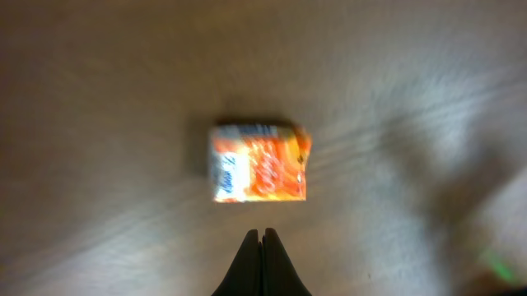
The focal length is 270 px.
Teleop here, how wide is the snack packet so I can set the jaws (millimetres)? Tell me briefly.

My estimate is 69 mm.

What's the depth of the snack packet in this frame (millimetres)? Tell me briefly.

Roughly 187 mm.

